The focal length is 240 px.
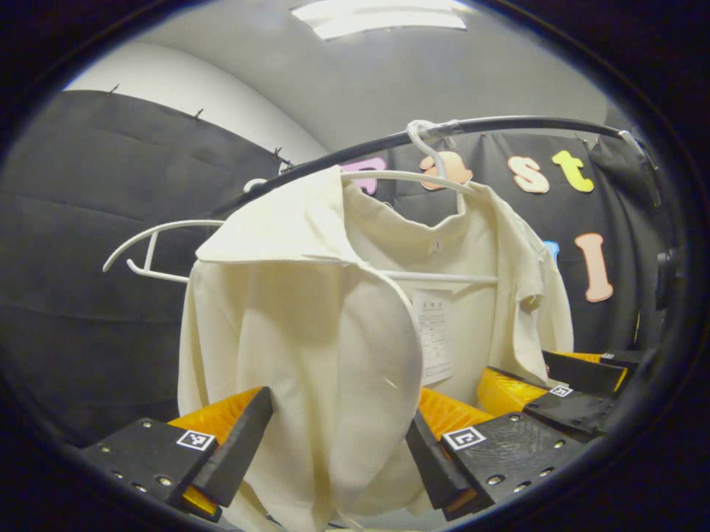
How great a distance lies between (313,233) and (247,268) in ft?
0.191

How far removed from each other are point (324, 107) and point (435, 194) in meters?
1.794

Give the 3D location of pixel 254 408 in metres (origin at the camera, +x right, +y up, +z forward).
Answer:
(-0.056, -0.095, 0.105)

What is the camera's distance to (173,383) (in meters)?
0.637

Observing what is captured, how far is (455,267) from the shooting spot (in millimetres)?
233

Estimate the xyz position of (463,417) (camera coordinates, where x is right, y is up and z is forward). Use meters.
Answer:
(0.059, -0.087, 0.088)

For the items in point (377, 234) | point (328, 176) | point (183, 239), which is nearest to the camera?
point (328, 176)

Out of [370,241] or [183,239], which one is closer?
[370,241]

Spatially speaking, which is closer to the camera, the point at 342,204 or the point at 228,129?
the point at 342,204

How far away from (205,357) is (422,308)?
198 millimetres

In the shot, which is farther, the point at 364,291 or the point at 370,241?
the point at 370,241

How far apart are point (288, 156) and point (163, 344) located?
1661 mm

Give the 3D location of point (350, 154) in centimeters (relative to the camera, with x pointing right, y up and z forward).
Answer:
(-0.3, 17.7, 29.9)

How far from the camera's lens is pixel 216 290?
5.83 inches

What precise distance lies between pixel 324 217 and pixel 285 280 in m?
0.053

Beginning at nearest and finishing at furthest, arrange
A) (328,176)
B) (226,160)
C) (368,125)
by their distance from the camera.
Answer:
(328,176), (226,160), (368,125)

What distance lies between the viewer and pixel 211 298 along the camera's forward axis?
14.8 cm

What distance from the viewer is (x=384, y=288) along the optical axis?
0.117 meters

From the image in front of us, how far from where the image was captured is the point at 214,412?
0.089 metres

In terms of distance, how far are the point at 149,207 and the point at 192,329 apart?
919 millimetres

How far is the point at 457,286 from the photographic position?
227 millimetres

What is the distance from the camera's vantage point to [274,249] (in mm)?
126

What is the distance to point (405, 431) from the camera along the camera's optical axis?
9.7cm
